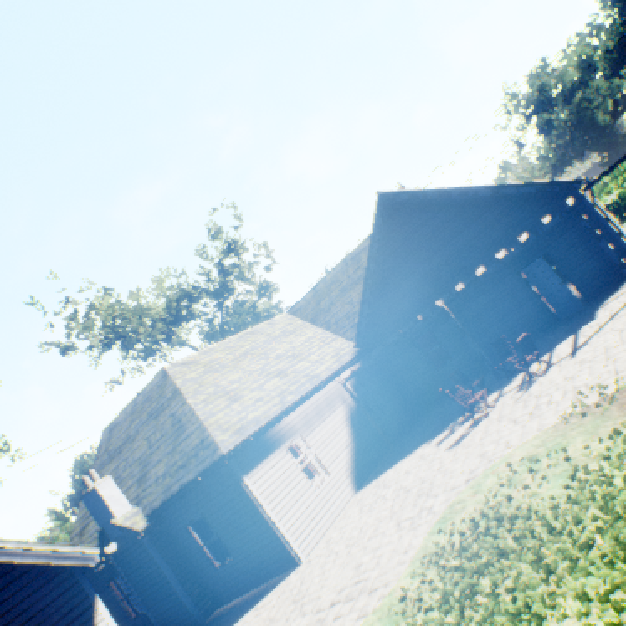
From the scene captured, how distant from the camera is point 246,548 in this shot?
1469 centimetres

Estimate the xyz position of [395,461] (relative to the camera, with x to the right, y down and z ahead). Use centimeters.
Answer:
(262, 476, 1707)

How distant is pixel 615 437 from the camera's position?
314 inches

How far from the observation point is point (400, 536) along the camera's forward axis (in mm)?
10554

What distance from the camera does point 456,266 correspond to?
20402mm

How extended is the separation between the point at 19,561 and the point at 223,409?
823cm

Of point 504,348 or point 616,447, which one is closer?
point 616,447

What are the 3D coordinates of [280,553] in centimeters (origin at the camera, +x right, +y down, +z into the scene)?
(-89, 642, 1416)

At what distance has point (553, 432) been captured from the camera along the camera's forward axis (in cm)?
996

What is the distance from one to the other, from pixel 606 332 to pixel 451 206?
8123 mm

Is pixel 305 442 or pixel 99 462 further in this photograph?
pixel 99 462

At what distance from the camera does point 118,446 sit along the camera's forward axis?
21527mm

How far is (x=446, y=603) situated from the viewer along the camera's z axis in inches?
277

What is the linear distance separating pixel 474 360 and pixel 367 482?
22.6ft

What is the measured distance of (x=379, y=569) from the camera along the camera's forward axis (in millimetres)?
9760

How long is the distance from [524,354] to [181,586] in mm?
11817

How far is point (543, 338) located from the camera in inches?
721

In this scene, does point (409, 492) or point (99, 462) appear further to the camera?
point (99, 462)

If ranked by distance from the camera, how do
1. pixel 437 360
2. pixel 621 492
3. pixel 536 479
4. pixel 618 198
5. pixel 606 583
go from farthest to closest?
pixel 618 198, pixel 437 360, pixel 536 479, pixel 621 492, pixel 606 583

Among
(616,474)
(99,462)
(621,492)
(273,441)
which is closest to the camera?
(621,492)

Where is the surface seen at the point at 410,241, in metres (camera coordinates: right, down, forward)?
(3.78, -2.73, 20.97)

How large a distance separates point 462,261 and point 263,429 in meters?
10.1

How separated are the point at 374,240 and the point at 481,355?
254 inches
